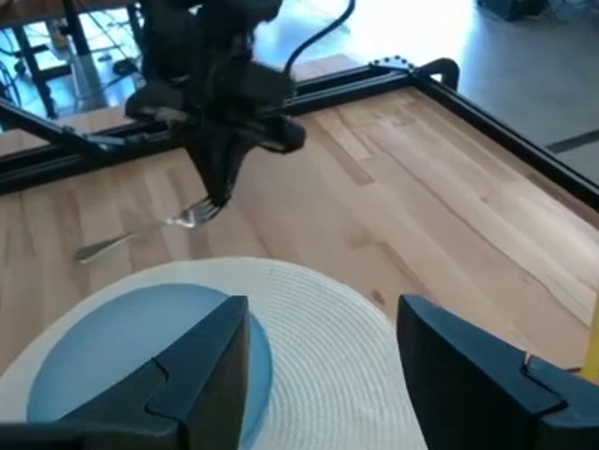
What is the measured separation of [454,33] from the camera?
3133 mm

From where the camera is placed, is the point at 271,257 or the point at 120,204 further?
the point at 120,204

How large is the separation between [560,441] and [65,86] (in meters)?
2.942

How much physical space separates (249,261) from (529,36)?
3.154 m

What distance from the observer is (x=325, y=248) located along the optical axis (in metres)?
0.519

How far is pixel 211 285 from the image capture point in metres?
0.485

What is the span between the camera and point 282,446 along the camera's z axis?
14.02 inches

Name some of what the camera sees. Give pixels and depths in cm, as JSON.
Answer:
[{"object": "fork", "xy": [144, 233], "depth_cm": 55.4}]

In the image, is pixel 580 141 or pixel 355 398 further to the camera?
pixel 580 141

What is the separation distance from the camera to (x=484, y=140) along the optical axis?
0.661 meters

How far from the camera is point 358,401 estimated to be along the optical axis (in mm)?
381

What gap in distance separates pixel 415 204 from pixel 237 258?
0.704ft

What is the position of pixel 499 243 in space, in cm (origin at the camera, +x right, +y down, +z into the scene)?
(20.8, 2.0, 51.2)

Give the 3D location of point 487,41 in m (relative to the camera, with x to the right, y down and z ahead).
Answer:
(1.144, -1.117, 3.020)

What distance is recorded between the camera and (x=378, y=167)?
2.065ft

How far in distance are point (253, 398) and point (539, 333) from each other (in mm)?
260

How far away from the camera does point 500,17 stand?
3.309m

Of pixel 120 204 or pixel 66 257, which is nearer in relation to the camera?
pixel 66 257
